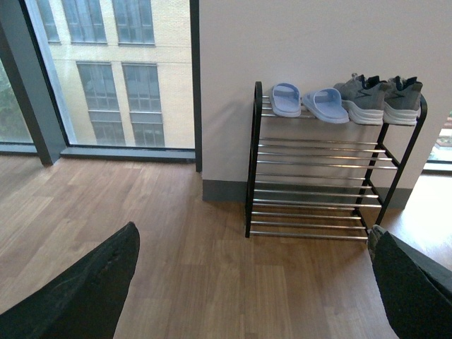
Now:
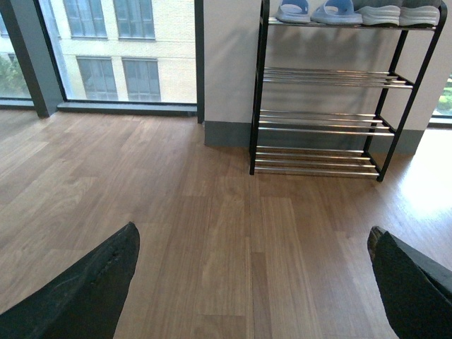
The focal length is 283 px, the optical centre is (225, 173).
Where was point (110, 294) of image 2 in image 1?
on the gripper
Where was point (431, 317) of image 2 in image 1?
on the gripper
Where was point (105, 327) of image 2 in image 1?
on the gripper
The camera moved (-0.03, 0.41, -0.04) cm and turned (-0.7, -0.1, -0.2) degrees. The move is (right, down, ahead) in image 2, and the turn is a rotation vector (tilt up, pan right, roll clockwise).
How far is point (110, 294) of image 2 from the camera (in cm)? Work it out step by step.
Match in image 1: it moves with the camera, so can't triangulate
Estimated depth ≈ 8.0 cm
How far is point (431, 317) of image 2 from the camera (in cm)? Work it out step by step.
Match in image 1: it moves with the camera, so can't triangulate
Estimated depth ≈ 7.1 cm
